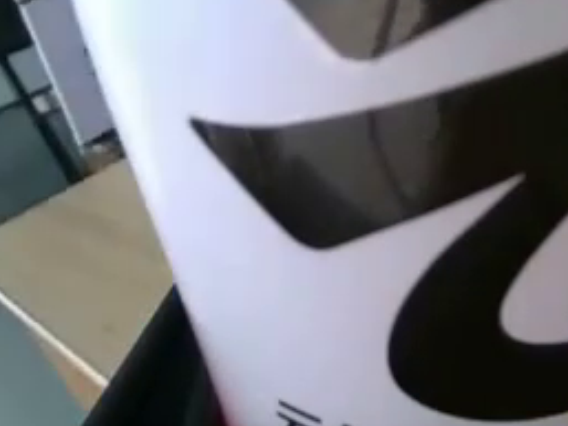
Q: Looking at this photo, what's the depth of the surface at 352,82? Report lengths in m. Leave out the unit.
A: 0.047
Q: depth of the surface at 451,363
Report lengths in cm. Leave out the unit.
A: 5.9
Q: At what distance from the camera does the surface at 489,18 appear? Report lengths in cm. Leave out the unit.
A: 4.3
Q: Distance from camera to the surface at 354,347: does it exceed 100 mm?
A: No.
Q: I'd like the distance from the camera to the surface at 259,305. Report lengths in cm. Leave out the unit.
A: 6.3
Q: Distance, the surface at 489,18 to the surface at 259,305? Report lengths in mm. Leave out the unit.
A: 32
